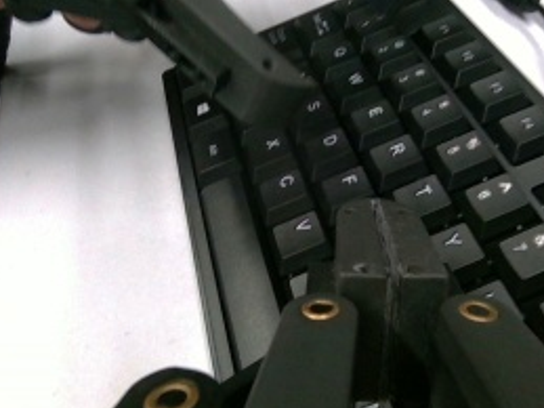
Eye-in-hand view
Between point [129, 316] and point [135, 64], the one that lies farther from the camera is point [135, 64].
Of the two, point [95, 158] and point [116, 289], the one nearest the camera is point [116, 289].
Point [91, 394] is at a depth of 15.3 cm.
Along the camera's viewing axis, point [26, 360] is 16.7 cm out.
